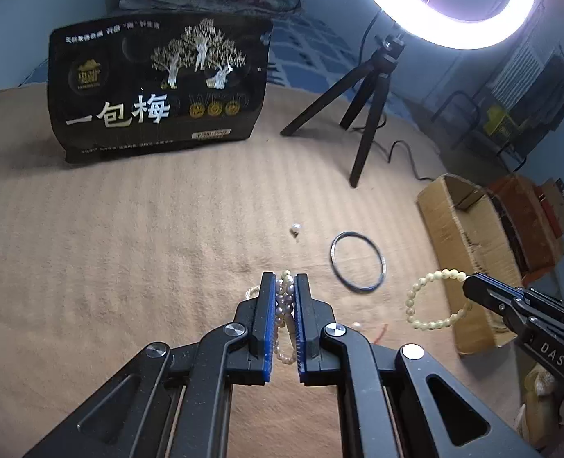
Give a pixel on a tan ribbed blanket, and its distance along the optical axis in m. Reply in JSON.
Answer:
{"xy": [117, 244], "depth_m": 0.190}

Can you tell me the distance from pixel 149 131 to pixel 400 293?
1.073 feet

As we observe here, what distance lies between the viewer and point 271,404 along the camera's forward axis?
16.7 cm

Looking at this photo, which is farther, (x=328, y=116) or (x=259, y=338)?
(x=328, y=116)

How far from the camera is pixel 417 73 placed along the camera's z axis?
146.3cm

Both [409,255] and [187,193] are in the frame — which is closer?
[187,193]

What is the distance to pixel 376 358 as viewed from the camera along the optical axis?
0.228 feet

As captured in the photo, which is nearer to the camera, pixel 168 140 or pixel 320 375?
pixel 320 375

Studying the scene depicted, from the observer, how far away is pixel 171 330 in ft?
0.569

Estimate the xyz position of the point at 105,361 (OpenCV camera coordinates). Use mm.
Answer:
(-136, 105, 140)

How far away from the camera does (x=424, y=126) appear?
1463mm

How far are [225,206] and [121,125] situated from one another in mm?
138

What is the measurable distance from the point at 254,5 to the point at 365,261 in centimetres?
94.8

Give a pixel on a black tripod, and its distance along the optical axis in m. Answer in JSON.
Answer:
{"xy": [358, 106], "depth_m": 0.343}

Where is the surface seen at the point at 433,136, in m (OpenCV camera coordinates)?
(1.049, -0.621, 1.427)

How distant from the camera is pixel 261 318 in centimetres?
8.8

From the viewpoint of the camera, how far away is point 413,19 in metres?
0.168

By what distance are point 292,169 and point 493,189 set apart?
1650mm

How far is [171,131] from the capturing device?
23.5 cm
